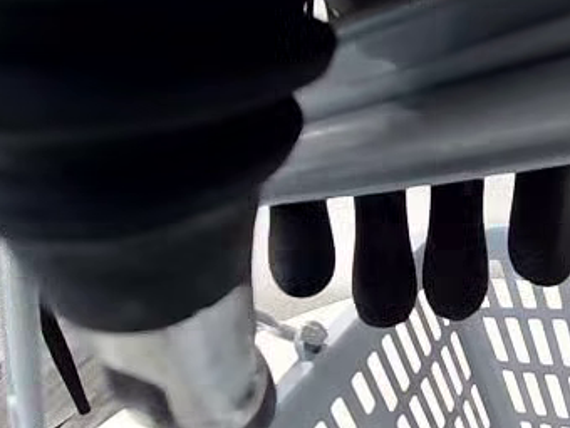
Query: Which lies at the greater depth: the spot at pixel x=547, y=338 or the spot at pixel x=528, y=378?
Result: the spot at pixel x=528, y=378
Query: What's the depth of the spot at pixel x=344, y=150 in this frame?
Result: ~76 millimetres
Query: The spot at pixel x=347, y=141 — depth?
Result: ~76 millimetres
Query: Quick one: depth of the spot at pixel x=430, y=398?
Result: ~273 millimetres
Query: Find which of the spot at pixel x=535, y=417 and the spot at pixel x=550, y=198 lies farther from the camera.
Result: the spot at pixel x=535, y=417
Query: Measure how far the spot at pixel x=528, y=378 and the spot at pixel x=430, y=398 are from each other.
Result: ~82 millimetres
